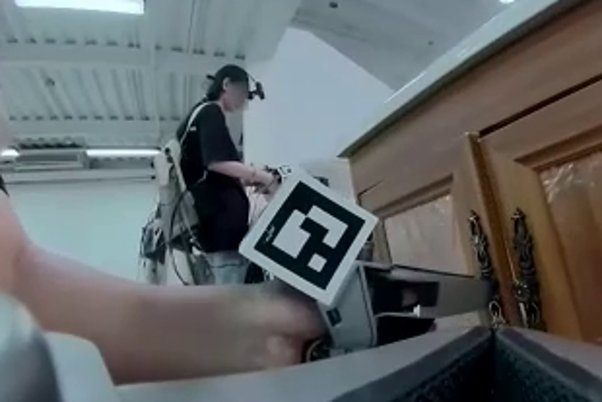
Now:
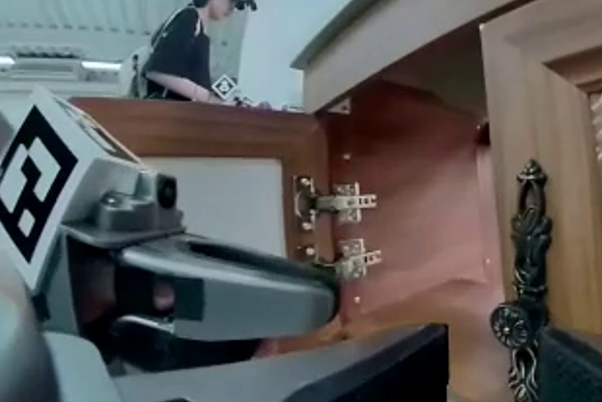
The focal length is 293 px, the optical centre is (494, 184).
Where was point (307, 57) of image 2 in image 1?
[352, 150]
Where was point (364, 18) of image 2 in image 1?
[396, 127]
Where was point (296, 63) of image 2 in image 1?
[342, 154]
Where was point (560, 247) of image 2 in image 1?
[540, 250]
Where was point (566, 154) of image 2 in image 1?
[534, 204]
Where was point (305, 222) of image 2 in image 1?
hidden
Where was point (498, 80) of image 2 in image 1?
[494, 170]
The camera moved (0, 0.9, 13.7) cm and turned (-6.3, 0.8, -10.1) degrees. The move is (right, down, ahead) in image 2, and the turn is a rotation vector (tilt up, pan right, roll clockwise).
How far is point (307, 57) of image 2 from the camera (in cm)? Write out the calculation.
Match in image 1: (352, 150)
Lens distortion: too large to triangulate
Estimated depth ≈ 30.2 cm
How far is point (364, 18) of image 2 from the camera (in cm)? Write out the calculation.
Match in image 1: (396, 127)
Lens distortion: too large to triangulate
Estimated depth ≈ 23.3 cm
